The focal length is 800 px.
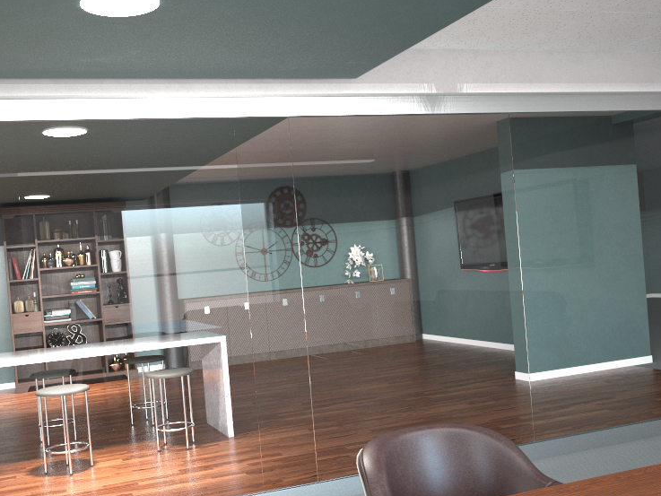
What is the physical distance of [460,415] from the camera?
4.18 meters

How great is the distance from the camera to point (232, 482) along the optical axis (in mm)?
3687

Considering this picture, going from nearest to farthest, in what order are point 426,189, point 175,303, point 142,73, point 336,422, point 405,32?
point 405,32
point 142,73
point 175,303
point 336,422
point 426,189

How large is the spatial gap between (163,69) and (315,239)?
1.10 m

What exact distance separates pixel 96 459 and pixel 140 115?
155cm

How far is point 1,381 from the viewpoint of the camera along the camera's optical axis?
3.32 m

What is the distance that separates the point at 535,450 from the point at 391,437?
275cm

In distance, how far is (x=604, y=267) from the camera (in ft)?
15.0

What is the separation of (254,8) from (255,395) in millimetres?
1847

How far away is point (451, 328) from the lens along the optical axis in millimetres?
4178

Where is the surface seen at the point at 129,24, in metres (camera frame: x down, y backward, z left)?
(-0.76, -2.71, 0.69)

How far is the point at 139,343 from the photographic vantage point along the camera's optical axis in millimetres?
3545

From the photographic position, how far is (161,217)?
11.8ft

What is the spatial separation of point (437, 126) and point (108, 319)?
195 centimetres

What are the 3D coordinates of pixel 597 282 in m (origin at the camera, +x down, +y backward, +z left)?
(0.19, -4.56, -1.50)

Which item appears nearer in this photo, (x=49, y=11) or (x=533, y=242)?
(x=49, y=11)

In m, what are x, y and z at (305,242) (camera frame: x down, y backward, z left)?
(-0.03, -3.88, 0.12)

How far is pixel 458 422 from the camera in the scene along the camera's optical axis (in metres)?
4.17

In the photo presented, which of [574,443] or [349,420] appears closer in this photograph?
[349,420]

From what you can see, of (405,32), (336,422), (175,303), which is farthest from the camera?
(336,422)

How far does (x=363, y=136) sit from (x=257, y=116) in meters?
0.57

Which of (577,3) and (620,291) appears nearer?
(577,3)

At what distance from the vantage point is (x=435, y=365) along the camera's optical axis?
4136 mm
